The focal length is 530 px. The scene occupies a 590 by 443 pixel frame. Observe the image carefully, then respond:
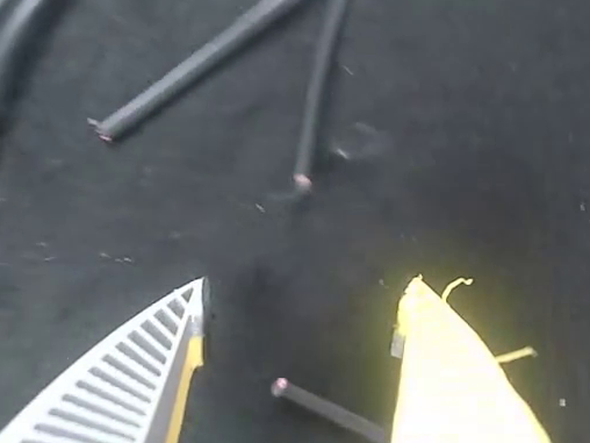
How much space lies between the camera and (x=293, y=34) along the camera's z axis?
0.150 metres

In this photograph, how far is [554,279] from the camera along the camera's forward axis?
0.530ft

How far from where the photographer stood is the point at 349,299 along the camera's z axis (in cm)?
15.0

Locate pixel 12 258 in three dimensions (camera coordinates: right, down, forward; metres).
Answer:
(-0.074, 0.010, 0.134)

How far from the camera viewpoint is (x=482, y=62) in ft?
0.527

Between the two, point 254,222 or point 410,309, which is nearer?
point 410,309

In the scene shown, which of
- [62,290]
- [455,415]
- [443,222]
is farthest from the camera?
[443,222]

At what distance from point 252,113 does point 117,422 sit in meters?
0.091

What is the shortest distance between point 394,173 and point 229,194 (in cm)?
4.8

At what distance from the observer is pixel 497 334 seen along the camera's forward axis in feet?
0.517

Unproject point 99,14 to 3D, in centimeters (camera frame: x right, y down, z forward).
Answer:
(-5.3, -5.6, 14.1)

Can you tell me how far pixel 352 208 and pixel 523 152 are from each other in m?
0.055

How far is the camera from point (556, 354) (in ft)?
0.528

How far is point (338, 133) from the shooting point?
15.1 cm

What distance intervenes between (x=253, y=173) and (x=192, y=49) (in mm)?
38

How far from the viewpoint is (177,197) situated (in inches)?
5.59

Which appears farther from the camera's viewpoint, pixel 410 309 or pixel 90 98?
pixel 90 98

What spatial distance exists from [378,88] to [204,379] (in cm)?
9.5

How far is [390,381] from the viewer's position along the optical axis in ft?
0.494

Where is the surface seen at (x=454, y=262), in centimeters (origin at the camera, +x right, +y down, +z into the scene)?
(4.6, 1.2, 15.6)

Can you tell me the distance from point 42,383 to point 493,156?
0.140 meters

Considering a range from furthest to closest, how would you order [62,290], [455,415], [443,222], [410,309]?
[443,222], [62,290], [410,309], [455,415]

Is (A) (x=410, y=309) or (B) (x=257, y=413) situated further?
(B) (x=257, y=413)
